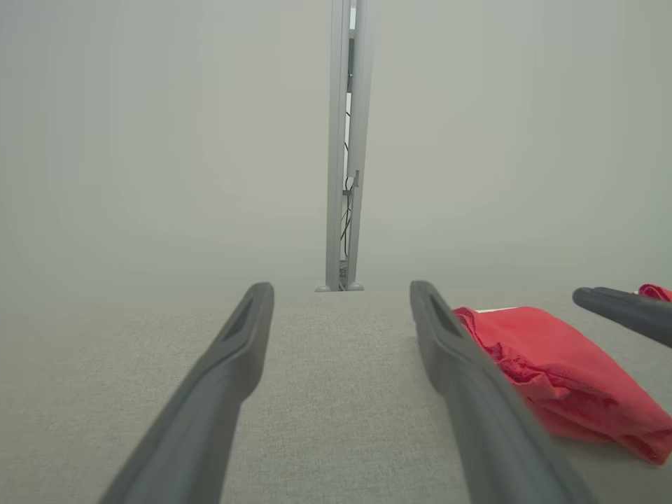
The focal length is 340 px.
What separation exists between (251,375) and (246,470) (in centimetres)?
19.9

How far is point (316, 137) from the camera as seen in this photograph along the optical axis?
0.68 m

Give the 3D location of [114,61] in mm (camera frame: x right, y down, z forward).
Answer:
(-369, -318, 584)

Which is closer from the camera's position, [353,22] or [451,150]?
[353,22]

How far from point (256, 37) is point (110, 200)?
1.323 feet

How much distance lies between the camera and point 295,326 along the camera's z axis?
40.1 centimetres

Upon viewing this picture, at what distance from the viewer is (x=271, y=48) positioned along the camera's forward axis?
61.8 cm

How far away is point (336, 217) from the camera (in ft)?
2.45

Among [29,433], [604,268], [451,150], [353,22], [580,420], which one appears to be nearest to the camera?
[580,420]

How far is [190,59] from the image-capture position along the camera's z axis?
23.76 inches

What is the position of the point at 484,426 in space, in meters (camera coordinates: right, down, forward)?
(0.027, 0.032, 0.060)

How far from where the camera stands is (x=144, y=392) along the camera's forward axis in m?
0.29

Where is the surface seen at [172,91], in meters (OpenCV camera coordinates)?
(-0.285, -0.282, 0.615)

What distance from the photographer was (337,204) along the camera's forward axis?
735mm

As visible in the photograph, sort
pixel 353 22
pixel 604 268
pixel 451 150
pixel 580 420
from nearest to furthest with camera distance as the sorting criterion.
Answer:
pixel 580 420, pixel 353 22, pixel 451 150, pixel 604 268

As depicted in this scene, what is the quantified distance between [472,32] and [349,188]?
37.3cm

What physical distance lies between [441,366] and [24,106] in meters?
0.79

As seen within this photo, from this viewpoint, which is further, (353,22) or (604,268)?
(604,268)

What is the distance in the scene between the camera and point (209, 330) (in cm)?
39.2

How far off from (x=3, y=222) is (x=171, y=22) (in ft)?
1.57

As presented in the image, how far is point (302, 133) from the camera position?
2.213 feet

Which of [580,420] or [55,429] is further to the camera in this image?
[55,429]

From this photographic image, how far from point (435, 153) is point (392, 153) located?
9.3 cm
